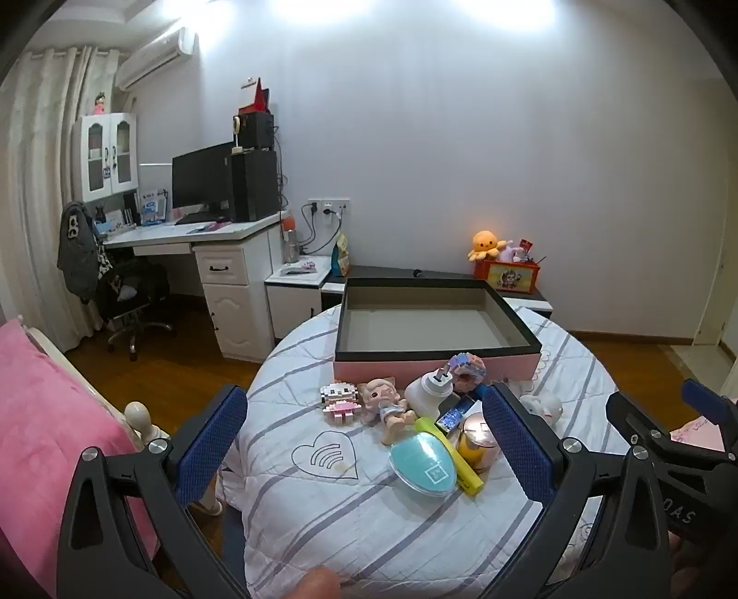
Prompt: Pixel [307, 474] — depth?
Response: 0.8 ft from the camera.

Prompt: Pixel [151, 344] — depth?
Response: 5.0 ft from the camera.

Prompt: Pixel [135, 408] — depth?
Response: 1.5 ft from the camera.

Prompt: Pixel [175, 110] — depth?
Response: 4.5 ft from the camera.

Prompt: Pixel [271, 73] — depth?
Response: 4.0 ft from the camera.

Prompt: Pixel [180, 339] — depth?
Response: 5.3 ft from the camera.

Prompt: Where along the depth axis is pixel [147, 323], counting from the camera?
Response: 5.2 ft or so.

Prompt: Next, the distance between pixel [135, 408] and pixel [151, 344].
Response: Approximately 4.7 ft.

